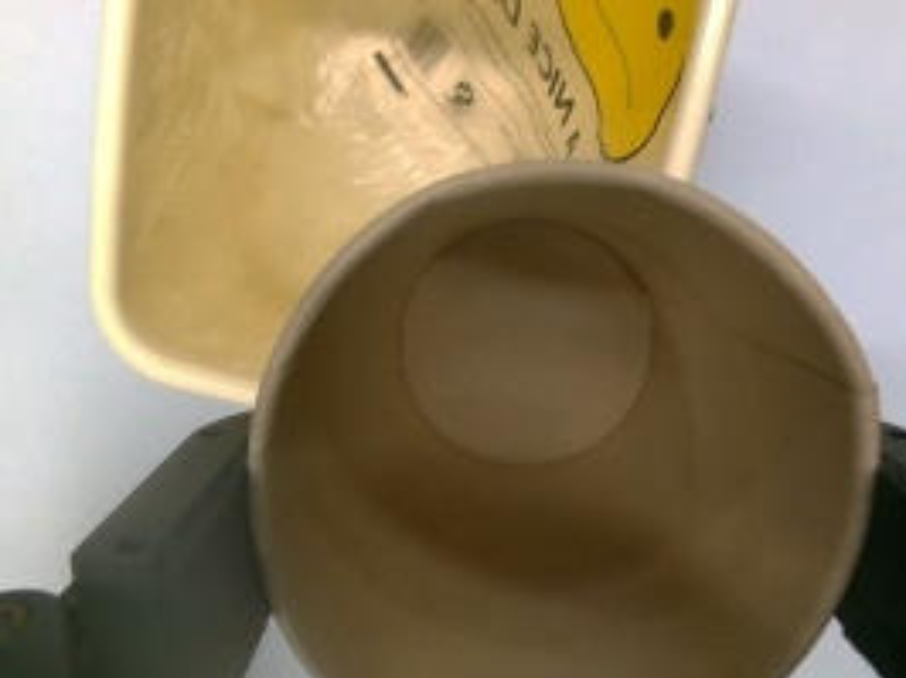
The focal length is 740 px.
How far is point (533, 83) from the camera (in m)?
0.29
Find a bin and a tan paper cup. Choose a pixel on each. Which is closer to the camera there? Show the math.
Bin: at (120, 206), depth ≈ 19.5 cm
Tan paper cup: at (556, 461), depth ≈ 16.3 cm
Compare the depths: 16.3 < 19.5
Closer to the camera: tan paper cup
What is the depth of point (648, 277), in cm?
13.0
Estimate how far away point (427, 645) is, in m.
0.09
